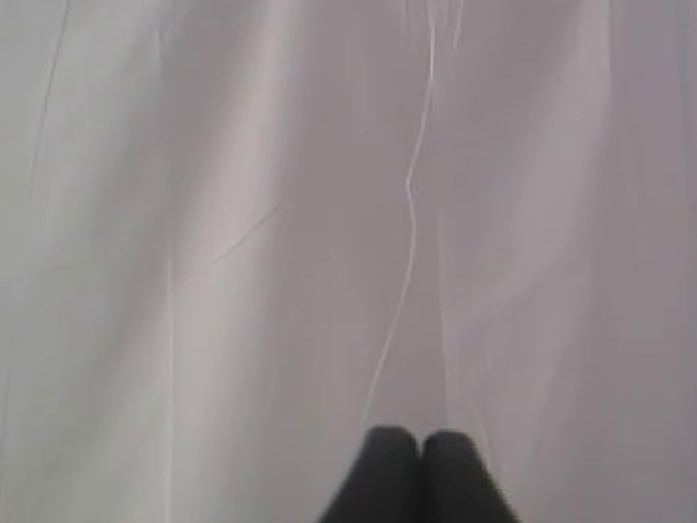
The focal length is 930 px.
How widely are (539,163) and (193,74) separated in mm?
315

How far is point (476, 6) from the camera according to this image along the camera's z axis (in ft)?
2.671

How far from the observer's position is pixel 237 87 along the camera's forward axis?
83.5 centimetres

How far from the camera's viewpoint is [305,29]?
0.813 m

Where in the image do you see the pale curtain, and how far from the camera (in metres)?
[384, 123], 0.810 metres

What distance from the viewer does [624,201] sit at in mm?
783

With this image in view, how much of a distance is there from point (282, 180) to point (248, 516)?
0.950 feet

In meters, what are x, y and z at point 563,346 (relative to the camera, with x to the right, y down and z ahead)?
(0.182, 0.072, 0.777)

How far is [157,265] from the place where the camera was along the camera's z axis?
32.88 inches

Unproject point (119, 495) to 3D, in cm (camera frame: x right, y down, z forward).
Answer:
(-19.7, 20.3, 83.1)

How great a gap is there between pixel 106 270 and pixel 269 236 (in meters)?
0.150

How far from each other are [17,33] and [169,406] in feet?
1.192

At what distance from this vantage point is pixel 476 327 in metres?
0.787

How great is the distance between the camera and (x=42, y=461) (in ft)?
2.802

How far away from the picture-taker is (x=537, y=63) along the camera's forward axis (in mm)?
807
